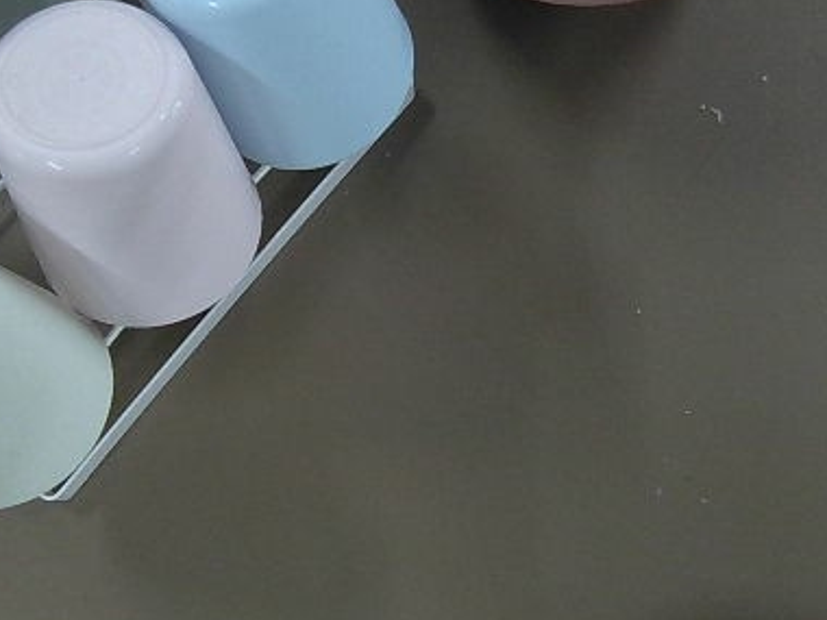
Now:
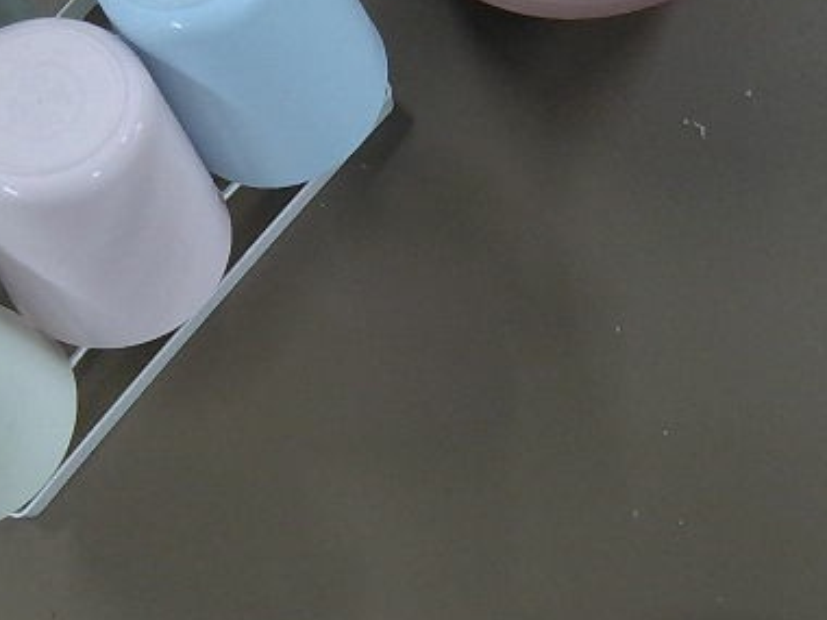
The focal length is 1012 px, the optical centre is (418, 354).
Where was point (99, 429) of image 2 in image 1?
[132, 410]
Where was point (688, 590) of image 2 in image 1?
[711, 567]
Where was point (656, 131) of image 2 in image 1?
[673, 116]
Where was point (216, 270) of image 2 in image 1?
[248, 251]
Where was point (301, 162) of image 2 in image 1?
[329, 143]
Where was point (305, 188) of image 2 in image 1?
[333, 171]
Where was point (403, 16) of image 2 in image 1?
[423, 6]
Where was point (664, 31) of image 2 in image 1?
[681, 18]
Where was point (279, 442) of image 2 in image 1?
[306, 424]
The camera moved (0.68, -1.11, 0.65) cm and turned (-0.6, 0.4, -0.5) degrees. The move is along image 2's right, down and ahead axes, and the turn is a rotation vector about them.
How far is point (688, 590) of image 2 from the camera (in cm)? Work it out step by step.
Match in image 1: (711, 567)
Lens distortion: small
Without the rotation = (711, 567) rotated by (0.6, -0.4, 0.5) degrees = (701, 558)
Shift in y = 558 − 590 = -32 px
Pixels from centre = 558 − 354 = 204 px
Depth = (focal length × move down − pixels from centre × move ahead) / shift = (1012 × (-1.11) − 204 × 0.65) / (-32) = (-1123.32 − 132.6) / (-32) = -1255.92 / (-32) = 39.2 cm
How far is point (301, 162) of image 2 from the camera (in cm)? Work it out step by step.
Match in image 1: (329, 143)
Lens distortion: small
Without the rotation = (329, 143) rotated by (0.6, -0.4, 0.5) degrees = (324, 131)
Shift in y = 131 − 162 = -31 px
Pixels from centre = 131 − 354 = -223 px
Depth = (focal length × move down − pixels from centre × move ahead) / shift = (1012 × (-1.11) − (-223) × 0.65) / (-31) = (-1123.32 − (-144.95)) / (-31) = -978.37 / (-31) = 31.6 cm
